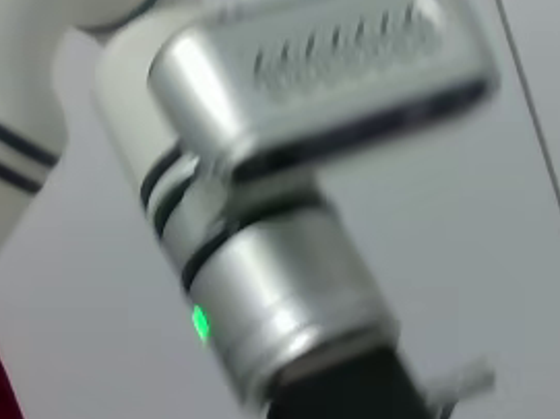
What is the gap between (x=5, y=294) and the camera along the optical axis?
0.861m

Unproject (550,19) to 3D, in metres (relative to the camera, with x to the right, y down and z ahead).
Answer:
(0.176, -0.124, 0.809)

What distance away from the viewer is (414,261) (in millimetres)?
840

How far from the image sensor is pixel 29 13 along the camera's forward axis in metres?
0.520

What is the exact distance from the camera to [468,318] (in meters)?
0.845

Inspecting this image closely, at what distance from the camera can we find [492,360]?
0.849 meters

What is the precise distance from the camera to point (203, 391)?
2.831ft

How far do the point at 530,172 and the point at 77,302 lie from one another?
0.318m

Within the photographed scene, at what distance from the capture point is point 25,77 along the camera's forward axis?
530 millimetres

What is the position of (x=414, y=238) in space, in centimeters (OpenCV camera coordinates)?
(9.0, 2.0, 83.8)

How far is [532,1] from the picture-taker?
808 millimetres

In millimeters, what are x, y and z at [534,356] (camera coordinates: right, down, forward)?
(173, 100, 847)

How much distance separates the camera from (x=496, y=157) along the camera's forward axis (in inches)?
32.51
